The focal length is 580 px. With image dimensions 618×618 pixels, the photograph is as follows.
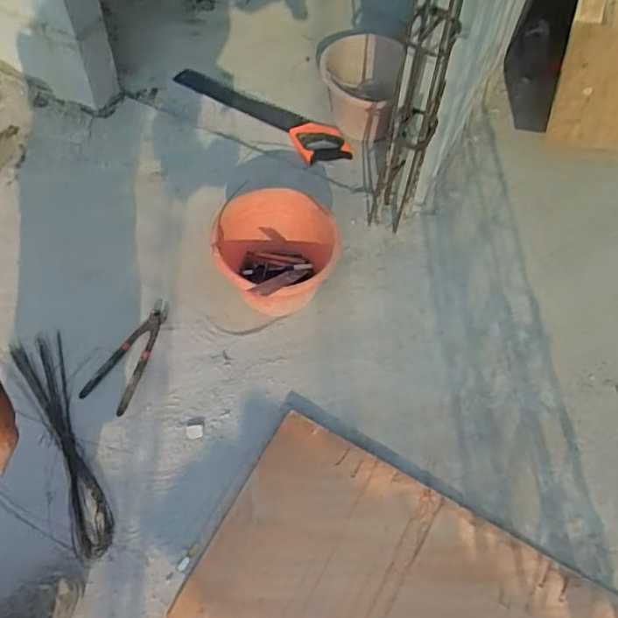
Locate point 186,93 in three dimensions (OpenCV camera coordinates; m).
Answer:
(-0.332, -0.587, 1.589)

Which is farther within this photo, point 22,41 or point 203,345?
point 22,41

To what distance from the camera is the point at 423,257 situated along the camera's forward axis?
4.115 ft

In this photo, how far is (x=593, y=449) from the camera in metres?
1.052

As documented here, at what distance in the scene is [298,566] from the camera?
0.936m

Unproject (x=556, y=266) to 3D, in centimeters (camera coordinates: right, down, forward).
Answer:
(53.0, -9.1, 125.3)

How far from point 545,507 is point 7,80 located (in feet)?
5.499

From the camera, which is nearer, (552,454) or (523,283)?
(552,454)

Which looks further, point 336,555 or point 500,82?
point 500,82

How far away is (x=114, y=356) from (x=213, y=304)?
0.220 m

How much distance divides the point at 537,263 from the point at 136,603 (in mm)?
1017

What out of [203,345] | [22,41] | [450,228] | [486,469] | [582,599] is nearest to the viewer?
[582,599]

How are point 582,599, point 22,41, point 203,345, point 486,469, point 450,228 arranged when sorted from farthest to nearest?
point 22,41 → point 450,228 → point 203,345 → point 486,469 → point 582,599

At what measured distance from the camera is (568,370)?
1132 millimetres

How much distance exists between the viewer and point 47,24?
1.362 meters

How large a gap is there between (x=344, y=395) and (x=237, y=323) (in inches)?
10.32

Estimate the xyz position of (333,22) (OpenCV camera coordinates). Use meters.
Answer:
(0.071, -0.844, 1.720)

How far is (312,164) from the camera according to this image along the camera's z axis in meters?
1.425

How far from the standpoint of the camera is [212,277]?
1253 mm

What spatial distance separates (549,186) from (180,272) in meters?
0.853

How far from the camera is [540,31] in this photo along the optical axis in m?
1.548

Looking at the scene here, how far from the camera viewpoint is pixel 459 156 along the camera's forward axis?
1401 millimetres

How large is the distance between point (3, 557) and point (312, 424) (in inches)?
21.01
